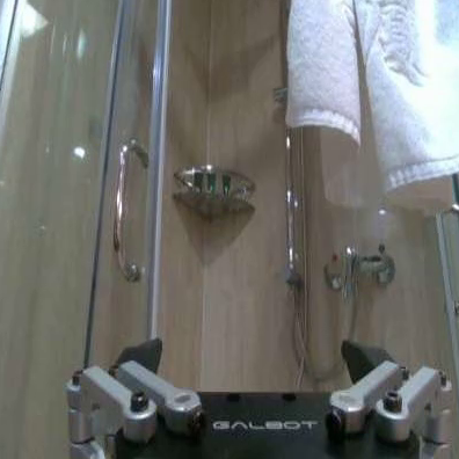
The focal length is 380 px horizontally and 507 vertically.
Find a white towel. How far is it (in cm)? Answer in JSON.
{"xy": [320, 51], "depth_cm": 45.8}
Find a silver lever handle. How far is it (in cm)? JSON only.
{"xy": [130, 271], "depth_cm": 49.1}
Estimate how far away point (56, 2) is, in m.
0.892
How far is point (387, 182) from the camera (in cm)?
43.0
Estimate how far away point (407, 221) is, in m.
1.060
